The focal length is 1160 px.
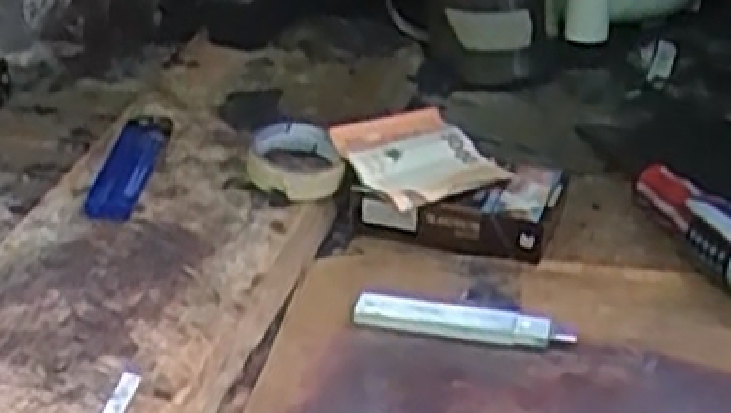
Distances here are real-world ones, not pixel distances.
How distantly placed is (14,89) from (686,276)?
1.317ft

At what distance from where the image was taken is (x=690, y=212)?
0.530 meters

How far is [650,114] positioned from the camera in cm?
67.3

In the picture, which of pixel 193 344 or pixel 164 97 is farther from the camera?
pixel 164 97

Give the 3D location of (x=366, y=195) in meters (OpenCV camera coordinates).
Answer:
(0.001, -0.005, 0.548)

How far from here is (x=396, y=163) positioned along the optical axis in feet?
1.814

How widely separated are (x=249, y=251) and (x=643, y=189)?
195mm

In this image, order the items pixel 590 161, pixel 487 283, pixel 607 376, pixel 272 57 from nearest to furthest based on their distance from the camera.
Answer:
pixel 607 376 < pixel 487 283 < pixel 590 161 < pixel 272 57

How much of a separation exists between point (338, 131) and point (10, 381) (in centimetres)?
19.3

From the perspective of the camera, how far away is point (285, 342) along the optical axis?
1.604 feet

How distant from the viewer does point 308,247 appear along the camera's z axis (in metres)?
0.539

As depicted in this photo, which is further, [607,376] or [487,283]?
[487,283]

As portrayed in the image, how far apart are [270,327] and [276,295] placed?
15mm

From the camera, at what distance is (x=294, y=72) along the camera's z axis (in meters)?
0.672

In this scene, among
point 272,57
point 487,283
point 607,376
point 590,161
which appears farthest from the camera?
point 272,57

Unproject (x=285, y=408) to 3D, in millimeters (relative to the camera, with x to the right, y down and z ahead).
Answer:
(-31, 78, 457)

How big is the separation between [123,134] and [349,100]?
0.119 m

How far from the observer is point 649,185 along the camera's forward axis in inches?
22.06

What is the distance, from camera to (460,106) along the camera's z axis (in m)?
0.674

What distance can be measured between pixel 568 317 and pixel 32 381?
0.222 m

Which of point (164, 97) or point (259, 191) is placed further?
point (164, 97)

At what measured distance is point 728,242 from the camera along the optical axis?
504 millimetres

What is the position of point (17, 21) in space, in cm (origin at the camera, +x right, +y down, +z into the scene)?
(-19.5, -10.4, 66.8)
